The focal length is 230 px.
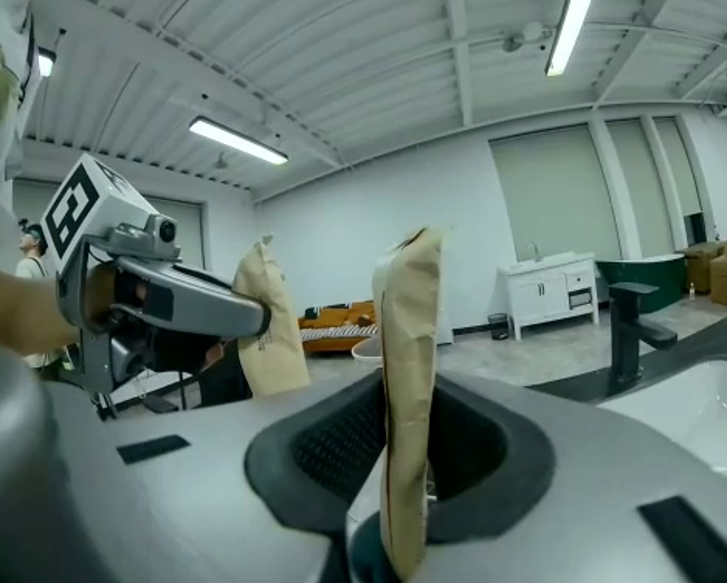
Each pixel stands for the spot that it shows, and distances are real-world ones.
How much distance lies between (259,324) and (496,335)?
10.249 feet

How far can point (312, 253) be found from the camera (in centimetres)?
400.2

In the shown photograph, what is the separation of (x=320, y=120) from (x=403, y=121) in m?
1.139

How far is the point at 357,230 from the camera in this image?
3595mm

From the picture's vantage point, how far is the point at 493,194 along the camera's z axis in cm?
268.4

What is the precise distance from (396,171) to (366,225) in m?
0.950

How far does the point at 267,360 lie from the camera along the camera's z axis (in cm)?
16.1

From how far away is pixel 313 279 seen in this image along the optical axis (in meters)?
4.073

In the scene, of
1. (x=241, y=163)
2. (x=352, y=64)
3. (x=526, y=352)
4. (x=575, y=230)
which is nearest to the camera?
(x=352, y=64)

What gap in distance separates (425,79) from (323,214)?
255.2cm

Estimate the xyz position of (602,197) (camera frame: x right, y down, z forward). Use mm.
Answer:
(3379, -1228, 2140)

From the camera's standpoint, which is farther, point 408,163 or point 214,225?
point 214,225

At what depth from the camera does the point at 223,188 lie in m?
3.713

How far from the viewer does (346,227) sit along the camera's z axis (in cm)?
366.3

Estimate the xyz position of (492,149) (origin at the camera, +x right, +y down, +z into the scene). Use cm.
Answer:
(182.2, -201.4, 265.3)

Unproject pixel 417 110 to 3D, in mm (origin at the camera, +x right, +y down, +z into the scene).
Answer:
(646, -2321, 2423)

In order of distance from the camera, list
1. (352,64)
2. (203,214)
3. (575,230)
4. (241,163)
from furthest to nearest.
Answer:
(203,214), (241,163), (575,230), (352,64)

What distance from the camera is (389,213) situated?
10.943ft

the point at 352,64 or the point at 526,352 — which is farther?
the point at 526,352

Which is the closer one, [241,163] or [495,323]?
[495,323]

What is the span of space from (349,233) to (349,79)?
86.53 inches

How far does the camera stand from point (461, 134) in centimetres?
270.9

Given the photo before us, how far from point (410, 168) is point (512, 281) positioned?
2.152 m
